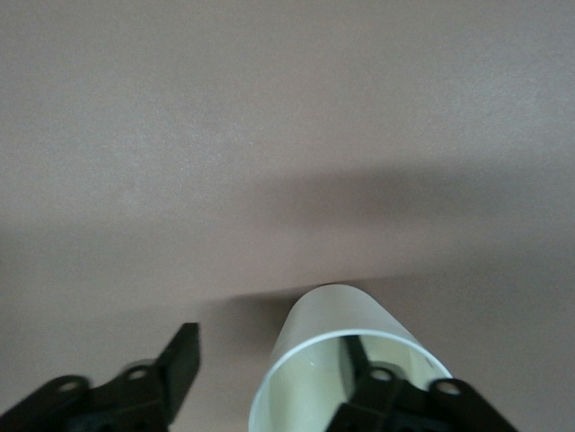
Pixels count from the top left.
**Question:** Give the depth of the cup seen at (337, 315) relative to the camera.
**Answer:** 14.1 cm

**Question:** Depth to the surface at (70, 292), please.
**Answer:** 20.2 cm

